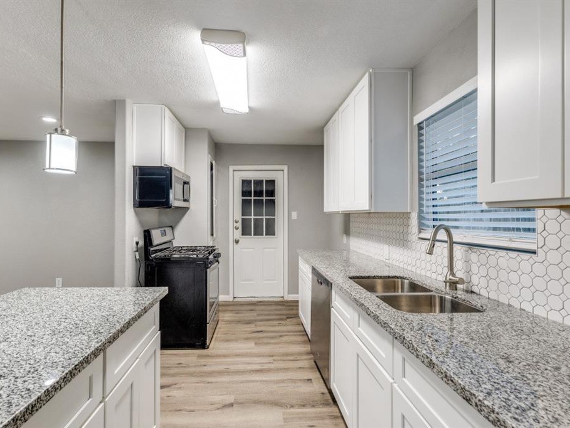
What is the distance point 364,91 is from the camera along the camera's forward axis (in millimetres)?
2327

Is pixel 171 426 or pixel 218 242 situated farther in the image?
pixel 218 242

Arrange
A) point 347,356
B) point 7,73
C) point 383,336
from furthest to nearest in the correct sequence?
1. point 7,73
2. point 347,356
3. point 383,336

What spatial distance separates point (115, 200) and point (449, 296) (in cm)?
272

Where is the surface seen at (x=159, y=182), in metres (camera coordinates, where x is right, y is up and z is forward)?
(-1.18, 0.29, 2.82)

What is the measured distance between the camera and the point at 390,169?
2.27 meters

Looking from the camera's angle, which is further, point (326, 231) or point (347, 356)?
point (326, 231)

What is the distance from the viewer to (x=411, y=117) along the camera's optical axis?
2292mm

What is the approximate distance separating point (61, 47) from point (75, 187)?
11.7 ft

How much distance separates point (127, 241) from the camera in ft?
9.08

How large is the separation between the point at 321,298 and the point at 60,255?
4017mm

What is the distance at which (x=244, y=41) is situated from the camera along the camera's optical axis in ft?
6.00

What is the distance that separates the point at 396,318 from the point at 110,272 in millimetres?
4334

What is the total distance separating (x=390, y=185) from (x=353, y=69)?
90 centimetres

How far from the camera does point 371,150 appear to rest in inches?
88.9

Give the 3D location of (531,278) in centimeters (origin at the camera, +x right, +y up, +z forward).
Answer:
(104, -27, 133)

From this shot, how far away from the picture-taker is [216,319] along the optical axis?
3.40 m

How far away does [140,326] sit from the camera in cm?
138

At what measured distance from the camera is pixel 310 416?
2006mm

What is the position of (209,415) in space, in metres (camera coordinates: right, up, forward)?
(-0.50, -1.32, 1.99)

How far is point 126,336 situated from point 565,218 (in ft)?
5.86

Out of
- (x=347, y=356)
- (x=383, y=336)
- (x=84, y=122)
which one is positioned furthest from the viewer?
(x=84, y=122)

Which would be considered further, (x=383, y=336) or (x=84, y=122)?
(x=84, y=122)
